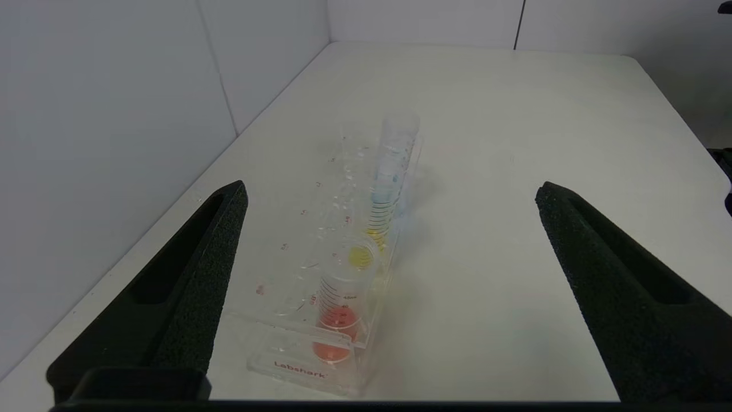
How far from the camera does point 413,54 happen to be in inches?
28.67

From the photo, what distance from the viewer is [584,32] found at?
0.666 meters

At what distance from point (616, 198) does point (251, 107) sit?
0.488 m

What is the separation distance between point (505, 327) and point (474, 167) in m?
0.212

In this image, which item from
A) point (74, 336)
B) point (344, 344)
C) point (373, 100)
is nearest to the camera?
point (344, 344)

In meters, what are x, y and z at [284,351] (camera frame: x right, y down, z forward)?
(-0.053, 0.100, 0.248)

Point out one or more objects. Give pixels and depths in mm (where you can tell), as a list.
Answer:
- blue tube (389, 185): 319 mm
- red tube (338, 320)

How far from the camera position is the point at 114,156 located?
34.2cm

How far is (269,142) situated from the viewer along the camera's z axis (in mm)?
509

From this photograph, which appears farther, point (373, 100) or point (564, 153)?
point (373, 100)

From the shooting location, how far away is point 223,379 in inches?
10.61

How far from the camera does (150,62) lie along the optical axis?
1.196 ft

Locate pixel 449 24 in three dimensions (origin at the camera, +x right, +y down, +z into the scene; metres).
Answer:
(0.172, -0.351, 0.723)

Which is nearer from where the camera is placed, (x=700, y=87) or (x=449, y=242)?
(x=449, y=242)

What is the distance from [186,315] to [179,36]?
412 mm

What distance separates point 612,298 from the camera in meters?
0.083

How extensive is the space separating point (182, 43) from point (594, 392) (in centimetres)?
49.2

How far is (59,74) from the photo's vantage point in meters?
0.283
